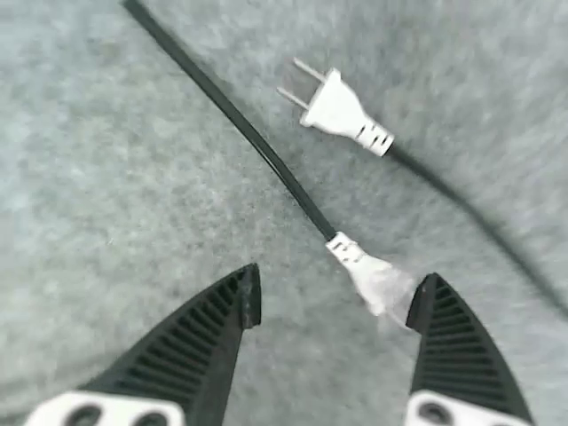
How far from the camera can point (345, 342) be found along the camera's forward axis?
195mm

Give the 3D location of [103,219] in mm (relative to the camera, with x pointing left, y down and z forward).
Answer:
(85, 3, 181)

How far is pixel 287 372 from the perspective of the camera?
7.66 inches

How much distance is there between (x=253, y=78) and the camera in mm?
178

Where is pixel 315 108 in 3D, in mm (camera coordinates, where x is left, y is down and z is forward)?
(-10, -45, 173)

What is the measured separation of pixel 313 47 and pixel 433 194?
0.087 metres

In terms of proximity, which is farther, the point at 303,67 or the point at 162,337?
the point at 303,67

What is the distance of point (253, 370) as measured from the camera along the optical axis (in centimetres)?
19.3

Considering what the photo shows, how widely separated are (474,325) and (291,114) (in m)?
0.118

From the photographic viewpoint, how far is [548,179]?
0.191 meters

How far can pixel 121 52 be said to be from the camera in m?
0.173

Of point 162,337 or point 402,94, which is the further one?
point 402,94

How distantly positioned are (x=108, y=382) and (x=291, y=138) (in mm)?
128

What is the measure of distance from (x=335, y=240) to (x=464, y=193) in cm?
6.6

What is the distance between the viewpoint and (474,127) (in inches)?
7.33

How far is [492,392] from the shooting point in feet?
0.263

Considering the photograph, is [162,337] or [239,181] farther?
[239,181]

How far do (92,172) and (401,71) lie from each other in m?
0.145

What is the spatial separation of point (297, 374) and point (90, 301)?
0.103 meters

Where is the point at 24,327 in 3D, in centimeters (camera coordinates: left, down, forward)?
(12.3, 5.3, 18.4)

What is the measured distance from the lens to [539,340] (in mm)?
201
